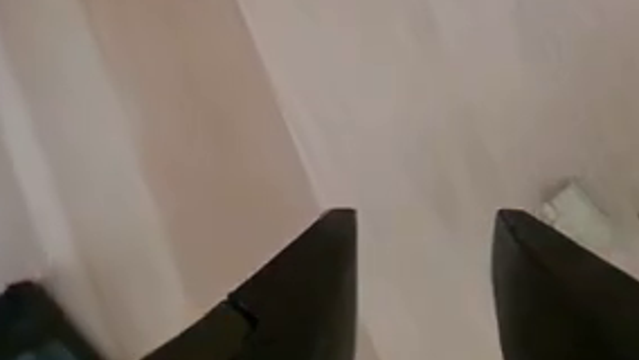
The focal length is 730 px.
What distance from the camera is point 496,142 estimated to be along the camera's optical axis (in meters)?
0.171

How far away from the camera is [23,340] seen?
8.77 inches

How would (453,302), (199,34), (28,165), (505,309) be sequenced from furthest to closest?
(28,165)
(199,34)
(453,302)
(505,309)

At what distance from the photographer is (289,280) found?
80 millimetres

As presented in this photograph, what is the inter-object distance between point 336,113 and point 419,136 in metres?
0.023

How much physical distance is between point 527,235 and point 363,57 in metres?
0.098

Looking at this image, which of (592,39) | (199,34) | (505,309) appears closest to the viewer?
(505,309)

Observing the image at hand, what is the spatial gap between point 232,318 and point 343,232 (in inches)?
1.06

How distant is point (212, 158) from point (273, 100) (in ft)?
0.083

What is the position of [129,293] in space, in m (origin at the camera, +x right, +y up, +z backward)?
(-0.056, -0.033, -0.223)

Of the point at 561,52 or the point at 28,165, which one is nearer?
the point at 561,52

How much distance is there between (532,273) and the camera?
87 mm

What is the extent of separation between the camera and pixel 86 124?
22.2 cm

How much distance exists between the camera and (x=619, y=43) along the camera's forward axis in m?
0.156

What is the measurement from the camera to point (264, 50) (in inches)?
7.63

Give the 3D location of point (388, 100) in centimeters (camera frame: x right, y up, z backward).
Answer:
(1.7, 2.0, -18.1)

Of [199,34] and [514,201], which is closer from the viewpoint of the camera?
[514,201]

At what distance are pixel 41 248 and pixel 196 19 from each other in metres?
0.091

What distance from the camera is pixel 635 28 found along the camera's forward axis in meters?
0.154

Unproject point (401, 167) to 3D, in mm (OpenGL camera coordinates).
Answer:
(21, 3, -182)

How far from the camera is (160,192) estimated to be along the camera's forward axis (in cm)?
21.4

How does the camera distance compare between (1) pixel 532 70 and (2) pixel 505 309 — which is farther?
(1) pixel 532 70
